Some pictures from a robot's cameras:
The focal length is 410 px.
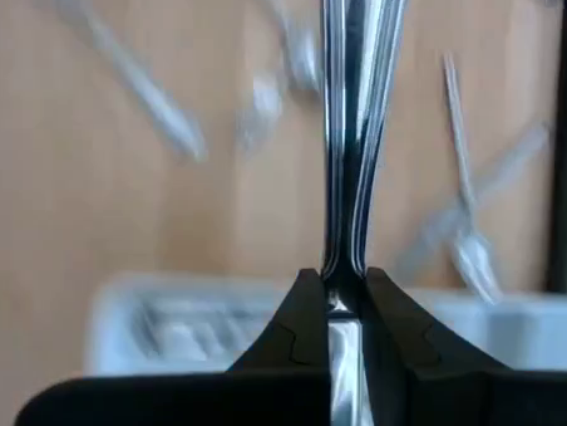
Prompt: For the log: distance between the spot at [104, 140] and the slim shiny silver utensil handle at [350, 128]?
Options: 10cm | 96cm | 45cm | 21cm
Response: 21cm

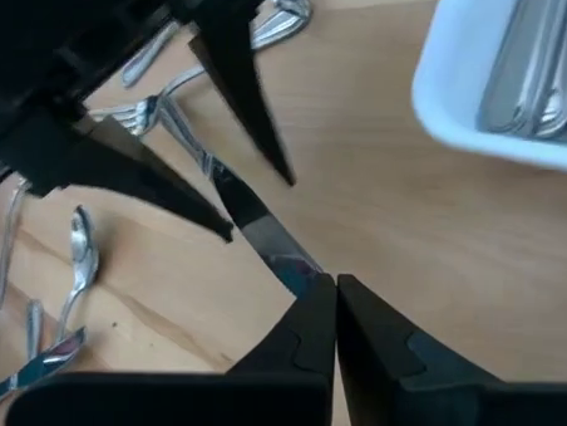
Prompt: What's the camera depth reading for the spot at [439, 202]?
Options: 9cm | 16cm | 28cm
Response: 16cm

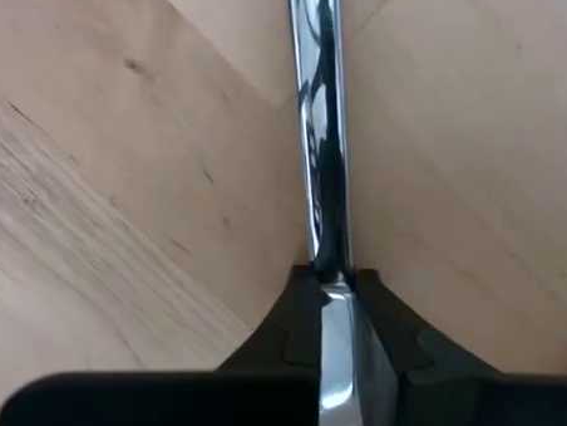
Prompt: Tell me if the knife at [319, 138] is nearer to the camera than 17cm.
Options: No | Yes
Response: Yes

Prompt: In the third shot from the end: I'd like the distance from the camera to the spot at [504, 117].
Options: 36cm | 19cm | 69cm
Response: 36cm

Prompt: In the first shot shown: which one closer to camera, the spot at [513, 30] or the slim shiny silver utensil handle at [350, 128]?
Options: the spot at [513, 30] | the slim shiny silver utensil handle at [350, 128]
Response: the slim shiny silver utensil handle at [350, 128]

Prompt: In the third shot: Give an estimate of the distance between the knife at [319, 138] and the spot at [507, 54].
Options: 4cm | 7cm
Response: 4cm

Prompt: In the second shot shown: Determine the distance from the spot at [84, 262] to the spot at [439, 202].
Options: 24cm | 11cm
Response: 24cm

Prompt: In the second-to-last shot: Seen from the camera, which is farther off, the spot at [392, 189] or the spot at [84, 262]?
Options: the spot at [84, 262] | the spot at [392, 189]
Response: the spot at [84, 262]

